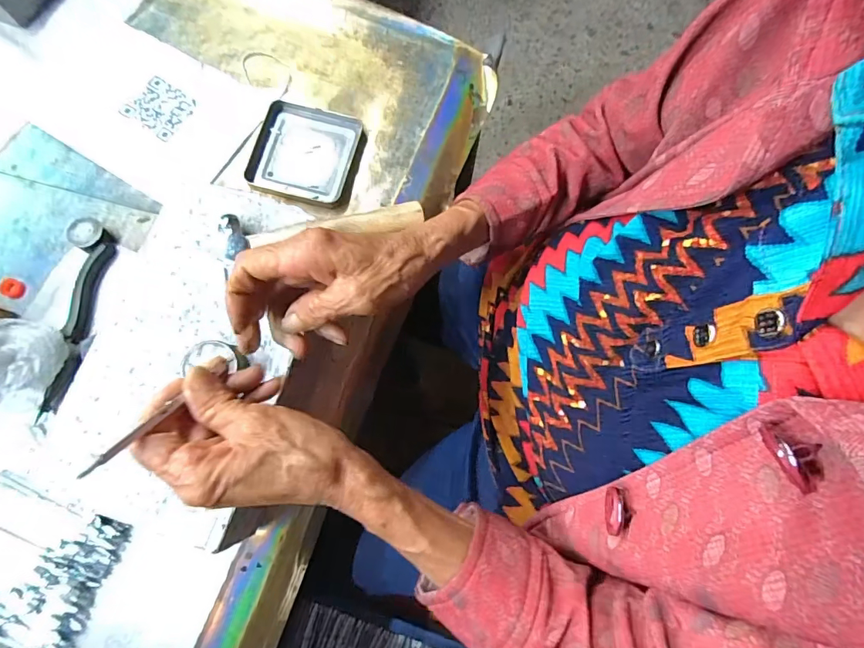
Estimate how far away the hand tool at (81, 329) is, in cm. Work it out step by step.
Edges: (86, 217), (56, 412)
Actual span across the view ≈ 17.5 cm
Span in pixels = √((86 − 56)² + (412 − 217)²) = 197 px
Focal length ≈ 440 px
Depth = focal length × actual span ÷ span in pixels = 440 × 17.5 ÷ 197 = 39.1 cm
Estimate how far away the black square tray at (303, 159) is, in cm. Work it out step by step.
Edges: (257, 139), (352, 168)
Actual span across the view ≈ 9.8 cm
Span in pixels = √((352 − 257)² + (168 − 139)²) = 99 px
Depth = focal length × actual span ÷ span in pixels = 440 × 9.8 ÷ 99 = 43.6 cm
